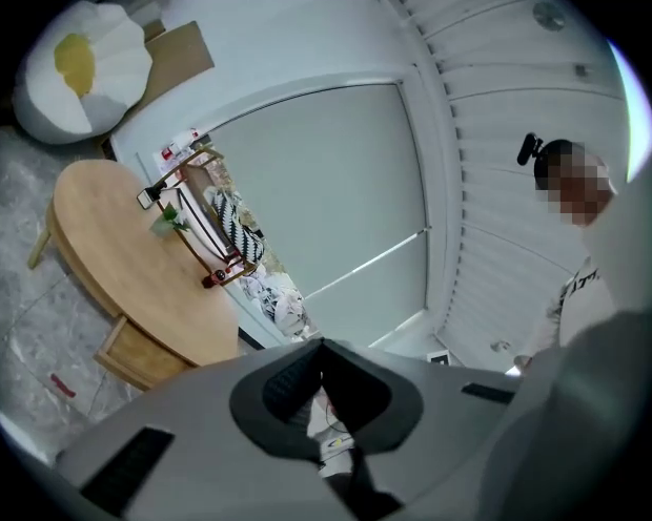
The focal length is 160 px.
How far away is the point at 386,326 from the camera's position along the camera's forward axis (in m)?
2.533

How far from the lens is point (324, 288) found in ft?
5.675

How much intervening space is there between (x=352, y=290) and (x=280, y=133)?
1.744 m

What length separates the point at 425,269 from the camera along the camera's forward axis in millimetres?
2268

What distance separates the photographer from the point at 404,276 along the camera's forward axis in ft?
7.024

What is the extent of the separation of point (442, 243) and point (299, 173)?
78.68 inches

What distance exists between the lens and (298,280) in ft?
5.182

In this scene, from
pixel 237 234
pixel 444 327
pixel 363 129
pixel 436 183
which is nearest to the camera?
pixel 237 234

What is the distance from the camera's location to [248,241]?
79.0cm

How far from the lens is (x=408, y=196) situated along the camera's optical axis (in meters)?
1.620

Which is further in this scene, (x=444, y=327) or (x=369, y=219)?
(x=444, y=327)

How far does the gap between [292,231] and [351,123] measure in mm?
1103

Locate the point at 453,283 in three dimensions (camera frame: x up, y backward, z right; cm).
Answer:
(-36.8, -224.3, 215.1)

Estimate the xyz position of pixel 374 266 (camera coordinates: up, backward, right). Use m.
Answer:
(-0.068, -1.852, 0.586)

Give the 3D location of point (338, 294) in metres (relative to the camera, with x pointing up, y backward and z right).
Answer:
(-0.405, -1.838, 0.144)

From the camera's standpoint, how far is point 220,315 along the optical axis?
2.214 ft

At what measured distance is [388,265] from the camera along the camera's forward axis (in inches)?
75.89

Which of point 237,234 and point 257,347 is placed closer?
point 237,234

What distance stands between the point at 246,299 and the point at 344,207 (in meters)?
1.204

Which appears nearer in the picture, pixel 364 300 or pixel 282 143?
pixel 282 143

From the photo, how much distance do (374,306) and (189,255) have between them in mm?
2173

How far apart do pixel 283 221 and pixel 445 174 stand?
1781mm

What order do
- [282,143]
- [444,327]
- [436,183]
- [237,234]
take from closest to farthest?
[237,234] → [282,143] → [436,183] → [444,327]
